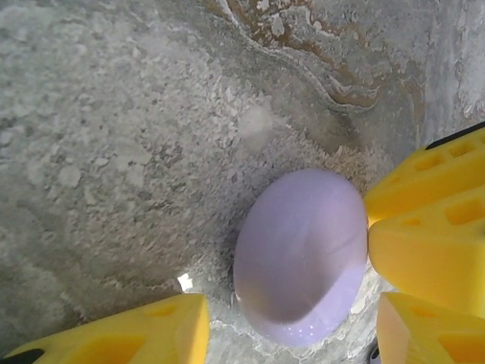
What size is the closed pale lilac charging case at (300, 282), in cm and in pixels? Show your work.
True span ≈ 4.8 cm
Edges: (300, 170), (300, 346)
Apparent span = 346 - 170 = 176 px
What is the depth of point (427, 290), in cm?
10.2
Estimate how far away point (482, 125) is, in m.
0.141
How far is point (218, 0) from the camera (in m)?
0.089
